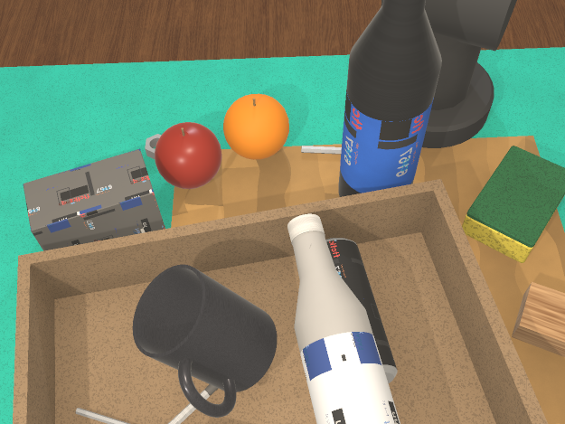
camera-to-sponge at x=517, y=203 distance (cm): 65
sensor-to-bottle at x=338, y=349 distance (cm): 49
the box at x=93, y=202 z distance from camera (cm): 61
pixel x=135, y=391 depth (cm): 58
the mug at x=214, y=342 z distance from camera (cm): 50
